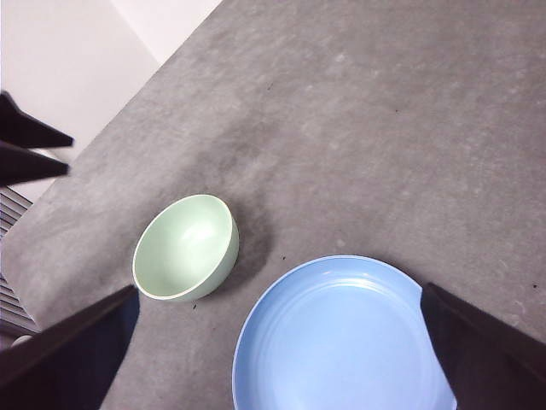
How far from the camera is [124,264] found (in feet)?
1.81

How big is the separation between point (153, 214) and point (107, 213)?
0.328 feet

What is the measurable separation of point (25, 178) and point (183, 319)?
0.26 meters

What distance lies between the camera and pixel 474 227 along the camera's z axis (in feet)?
1.23

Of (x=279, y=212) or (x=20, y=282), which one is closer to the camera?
(x=279, y=212)

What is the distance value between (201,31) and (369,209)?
652 millimetres

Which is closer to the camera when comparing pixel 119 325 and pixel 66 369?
pixel 66 369

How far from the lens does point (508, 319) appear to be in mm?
321

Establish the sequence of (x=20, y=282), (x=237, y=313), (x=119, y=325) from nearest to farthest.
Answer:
1. (x=119, y=325)
2. (x=237, y=313)
3. (x=20, y=282)

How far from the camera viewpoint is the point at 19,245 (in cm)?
68.8

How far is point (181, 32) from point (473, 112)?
2.350 ft

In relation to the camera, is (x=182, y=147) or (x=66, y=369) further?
(x=182, y=147)

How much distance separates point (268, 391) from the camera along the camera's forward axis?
0.36 m

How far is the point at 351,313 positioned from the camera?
371mm

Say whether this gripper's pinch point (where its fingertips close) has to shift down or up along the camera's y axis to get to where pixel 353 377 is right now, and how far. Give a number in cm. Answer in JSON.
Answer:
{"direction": "down", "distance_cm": 12.4}

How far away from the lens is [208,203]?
49.0 centimetres

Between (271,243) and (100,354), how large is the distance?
0.37 m

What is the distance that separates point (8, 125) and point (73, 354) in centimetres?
27.4

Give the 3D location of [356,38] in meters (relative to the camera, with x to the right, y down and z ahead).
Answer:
(0.123, -0.266, 0.620)

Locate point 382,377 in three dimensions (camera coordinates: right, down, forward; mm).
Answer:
(88, 149, 331)

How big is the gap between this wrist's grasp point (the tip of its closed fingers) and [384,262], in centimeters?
25.9

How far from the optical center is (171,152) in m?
0.66

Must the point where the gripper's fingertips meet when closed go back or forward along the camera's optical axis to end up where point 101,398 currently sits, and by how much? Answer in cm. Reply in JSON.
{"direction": "back", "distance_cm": 2.0}

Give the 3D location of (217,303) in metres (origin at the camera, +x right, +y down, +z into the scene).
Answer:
(-0.072, 0.116, 0.448)

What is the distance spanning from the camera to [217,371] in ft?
1.32

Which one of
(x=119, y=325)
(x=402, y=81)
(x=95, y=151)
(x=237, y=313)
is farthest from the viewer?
(x=95, y=151)

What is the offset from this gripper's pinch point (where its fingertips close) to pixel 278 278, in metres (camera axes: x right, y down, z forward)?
(-0.002, 0.055, 0.310)
